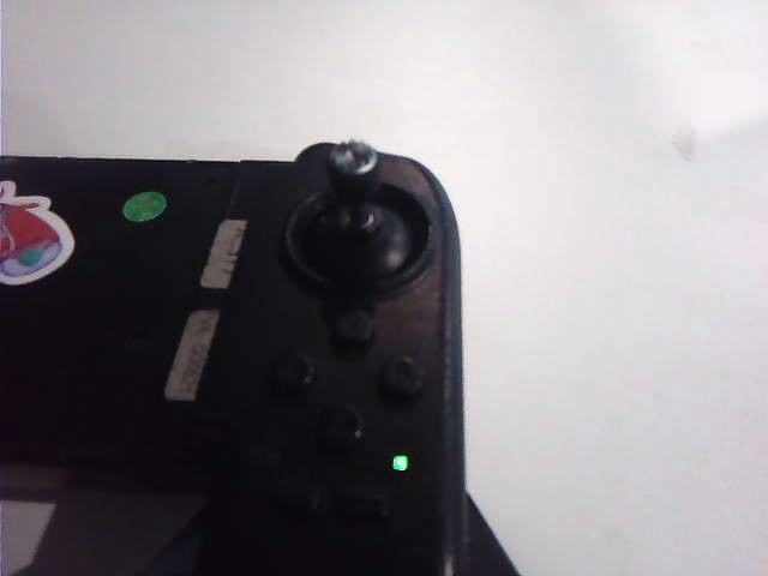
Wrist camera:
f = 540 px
Is the target, the reddish sticker, left or right of where the fingers are? -> left
Going 2 cm along the direction the fingers point: short of the reddish sticker still? Write 1 for yes and 0 for no. -> 1
What is the vertical displacement of the reddish sticker from the gripper axis in the tool frame? Give it in cm. Positive means down. -> -2.5
